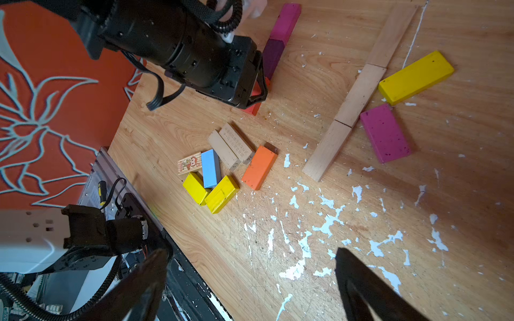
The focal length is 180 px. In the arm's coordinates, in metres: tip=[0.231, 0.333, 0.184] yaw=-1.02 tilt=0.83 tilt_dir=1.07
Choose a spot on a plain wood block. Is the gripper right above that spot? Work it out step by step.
Plain wood block: at (320, 161)
Where the gripper would land: (312, 225)
Gap right in the image ≈ 0.017 m
Gap up in the image ≈ 0.076 m
Image right, in the arm's axes = (cos(yaw), sin(yaw)) = (cos(-1.02), sin(-1.02)) = (0.523, -0.852)
Image up, in the arm's axes = (-sin(yaw), cos(yaw)) = (0.852, 0.523)
Move = gap right × image right + gap up × image up = 0.017 × (0.523, -0.852) + 0.076 × (0.852, 0.523) = (0.074, 0.025) m
Goal = tip + move = (0.231, 0.333) + (0.074, 0.025) = (0.305, 0.358) m
Length of the move = √(0.074² + 0.025²) = 0.078 m
Lined up (within 0.02 m)? 0.078 ≥ 0.02, so no
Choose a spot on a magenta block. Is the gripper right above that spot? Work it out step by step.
Magenta block: at (384, 133)
Where the gripper would land: (312, 225)
Gap right in the image ≈ 0.089 m
Gap up in the image ≈ 0.100 m
Image right, in the arm's axes = (cos(yaw), sin(yaw)) = (cos(-1.02), sin(-1.02)) = (0.523, -0.852)
Image up, in the arm's axes = (-sin(yaw), cos(yaw)) = (0.852, 0.523)
Move = gap right × image right + gap up × image up = 0.089 × (0.523, -0.852) + 0.100 × (0.852, 0.523) = (0.132, -0.024) m
Goal = tip + move = (0.231, 0.333) + (0.132, -0.024) = (0.363, 0.309) m
Length of the move = √(0.132² + (-0.024)²) = 0.134 m
Lined up (within 0.02 m)? 0.134 ≥ 0.02, so no
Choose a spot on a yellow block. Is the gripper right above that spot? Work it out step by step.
Yellow block: at (431, 69)
Where the gripper would land: (312, 225)
Gap right in the image ≈ 0.140 m
Gap up in the image ≈ 0.161 m
Image right, in the arm's axes = (cos(yaw), sin(yaw)) = (cos(-1.02), sin(-1.02)) = (0.523, -0.852)
Image up, in the arm's axes = (-sin(yaw), cos(yaw)) = (0.852, 0.523)
Move = gap right × image right + gap up × image up = 0.140 × (0.523, -0.852) + 0.161 × (0.852, 0.523) = (0.210, -0.035) m
Goal = tip + move = (0.231, 0.333) + (0.210, -0.035) = (0.441, 0.298) m
Length of the move = √(0.210² + (-0.035)²) = 0.213 m
Lined up (within 0.02 m)? 0.213 ≥ 0.02, so no
